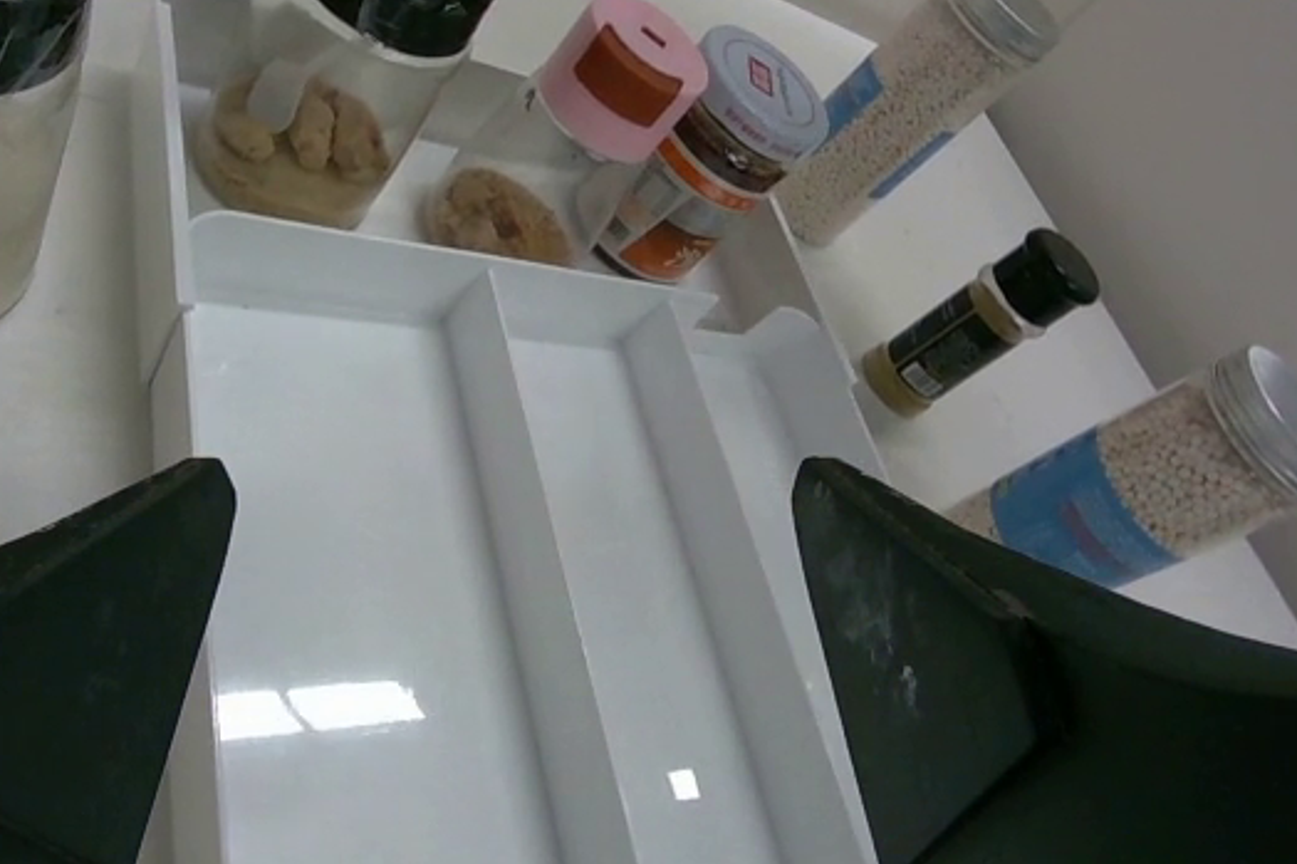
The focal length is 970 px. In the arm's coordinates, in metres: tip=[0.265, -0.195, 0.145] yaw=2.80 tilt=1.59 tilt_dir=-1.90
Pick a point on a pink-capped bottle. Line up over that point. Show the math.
Pink-capped bottle: at (624, 73)
Where the gripper would land: (237, 739)
Offset right in the image ≈ 0.047 m
Offset up in the image ≈ 0.178 m
Image right, in the arm's axes = (cos(yaw), sin(yaw)) = (cos(2.80), sin(2.80)) = (-0.942, 0.335)
Image up, in the arm's axes = (-sin(yaw), cos(yaw)) = (-0.335, -0.942)
Move = offset right * image right + offset up * image up = 0.047 * (-0.942, 0.335) + 0.178 * (-0.335, -0.942) = (-0.104, -0.152) m
New position = tip + move = (0.265, -0.195) + (-0.104, -0.152) = (0.161, -0.347) m
Distance to move = sqrt((-0.104)^2 + (-0.152)^2) = 0.184 m
Lined up before moving (within 0.02 m)? 0.184 >= 0.02, so no
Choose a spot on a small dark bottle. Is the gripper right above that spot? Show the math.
Small dark bottle: at (1043, 278)
Where the gripper would land: (237, 739)
Offset right in the image ≈ 0.274 m
Offset up in the image ≈ 0.215 m
Image right, in the arm's axes = (cos(yaw), sin(yaw)) = (cos(2.80), sin(2.80)) = (-0.942, 0.335)
Image up, in the arm's axes = (-sin(yaw), cos(yaw)) = (-0.335, -0.942)
Move = offset right * image right + offset up * image up = 0.274 * (-0.942, 0.335) + 0.215 * (-0.335, -0.942) = (-0.330, -0.111) m
New position = tip + move = (0.265, -0.195) + (-0.330, -0.111) = (-0.065, -0.306) m
Distance to move = sqrt((-0.330)^2 + (-0.111)^2) = 0.348 m
Lined up (within 0.02 m)? 0.348 >= 0.02, so no
